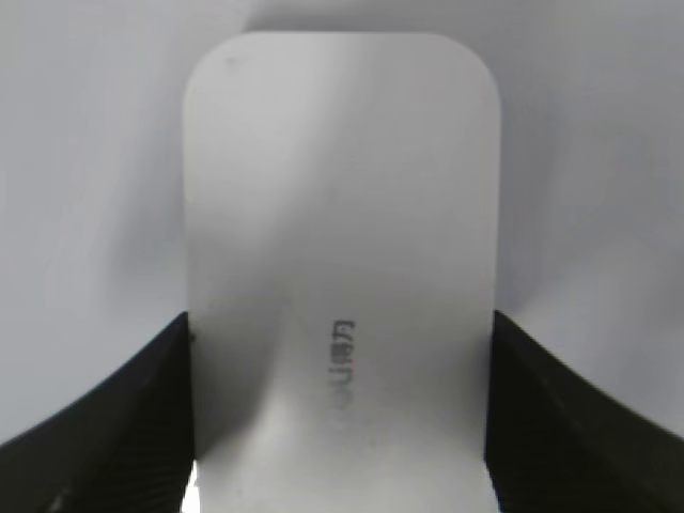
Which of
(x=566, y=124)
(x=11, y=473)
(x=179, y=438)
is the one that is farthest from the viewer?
(x=566, y=124)

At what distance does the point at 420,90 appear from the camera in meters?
0.105

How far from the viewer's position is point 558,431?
0.075 meters

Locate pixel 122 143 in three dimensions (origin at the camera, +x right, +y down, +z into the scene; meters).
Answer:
(-0.056, -0.023, 0.133)

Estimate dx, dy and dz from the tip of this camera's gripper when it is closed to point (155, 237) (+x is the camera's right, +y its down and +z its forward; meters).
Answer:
(-0.048, -0.025, 0.016)

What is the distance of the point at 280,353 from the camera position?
11.0 centimetres

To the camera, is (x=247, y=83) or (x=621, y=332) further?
(x=621, y=332)

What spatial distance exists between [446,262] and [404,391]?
0.029 metres

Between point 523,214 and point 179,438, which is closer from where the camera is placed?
point 179,438

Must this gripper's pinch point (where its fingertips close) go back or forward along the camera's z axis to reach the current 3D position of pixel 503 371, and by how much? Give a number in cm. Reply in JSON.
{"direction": "back", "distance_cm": 2.5}

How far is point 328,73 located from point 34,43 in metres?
0.078

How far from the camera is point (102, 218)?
13.6 cm

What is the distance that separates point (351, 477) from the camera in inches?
4.47

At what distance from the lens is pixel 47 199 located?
136 mm

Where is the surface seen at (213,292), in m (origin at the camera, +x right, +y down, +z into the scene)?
(-0.027, 0.011, 0.109)

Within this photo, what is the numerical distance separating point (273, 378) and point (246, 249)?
28 millimetres

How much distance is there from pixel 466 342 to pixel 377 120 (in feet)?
0.163

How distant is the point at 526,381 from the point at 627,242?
6.5 centimetres

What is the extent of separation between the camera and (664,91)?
0.125 metres

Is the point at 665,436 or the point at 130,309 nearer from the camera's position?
the point at 665,436

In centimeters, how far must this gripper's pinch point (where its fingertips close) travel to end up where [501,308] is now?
4.6

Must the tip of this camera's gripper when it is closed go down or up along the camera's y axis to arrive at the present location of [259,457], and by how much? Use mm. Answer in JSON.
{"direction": "down", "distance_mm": 22}

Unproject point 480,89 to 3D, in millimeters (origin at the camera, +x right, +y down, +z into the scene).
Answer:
(27, -29, 105)

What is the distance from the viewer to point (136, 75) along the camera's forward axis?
129 millimetres

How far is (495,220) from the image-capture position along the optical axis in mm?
107

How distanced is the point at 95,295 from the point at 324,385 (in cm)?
7.1

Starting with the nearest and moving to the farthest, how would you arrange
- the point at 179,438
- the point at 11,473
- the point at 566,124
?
the point at 11,473 < the point at 179,438 < the point at 566,124
